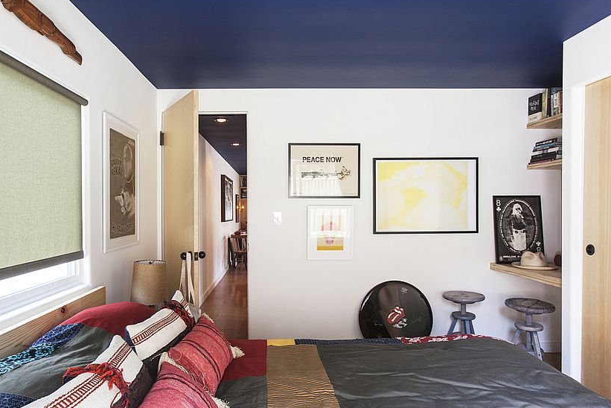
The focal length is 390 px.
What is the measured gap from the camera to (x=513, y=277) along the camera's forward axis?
381 cm

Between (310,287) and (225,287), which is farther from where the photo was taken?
(225,287)

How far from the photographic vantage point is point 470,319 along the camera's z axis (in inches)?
132

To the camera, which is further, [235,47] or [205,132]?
[205,132]

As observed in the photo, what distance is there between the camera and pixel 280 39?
8.49ft

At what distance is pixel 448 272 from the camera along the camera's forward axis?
147 inches

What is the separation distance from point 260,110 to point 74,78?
1819mm

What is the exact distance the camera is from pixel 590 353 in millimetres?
2658

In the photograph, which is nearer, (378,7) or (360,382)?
(360,382)

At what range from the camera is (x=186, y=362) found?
1.43 meters

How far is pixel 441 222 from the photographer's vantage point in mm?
3730

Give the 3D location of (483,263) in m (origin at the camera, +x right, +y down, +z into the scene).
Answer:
(1.69, 0.58, 3.77)

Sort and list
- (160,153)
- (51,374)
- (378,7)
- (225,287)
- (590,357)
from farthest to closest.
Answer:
(225,287) > (160,153) > (590,357) > (378,7) > (51,374)

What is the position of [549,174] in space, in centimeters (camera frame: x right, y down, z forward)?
(233, -27, 385)

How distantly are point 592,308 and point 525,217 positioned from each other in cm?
128

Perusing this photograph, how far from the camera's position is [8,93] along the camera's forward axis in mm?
1488

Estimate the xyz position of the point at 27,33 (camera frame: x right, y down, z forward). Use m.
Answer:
(-1.21, -0.74, 1.64)

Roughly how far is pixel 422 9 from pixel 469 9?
10.7 inches

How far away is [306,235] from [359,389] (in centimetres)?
210

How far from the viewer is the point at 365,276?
3.67m

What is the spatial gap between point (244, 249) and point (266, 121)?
6.39m

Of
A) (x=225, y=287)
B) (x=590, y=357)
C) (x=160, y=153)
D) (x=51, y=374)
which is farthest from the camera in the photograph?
(x=225, y=287)

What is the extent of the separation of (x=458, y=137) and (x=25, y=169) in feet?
11.3
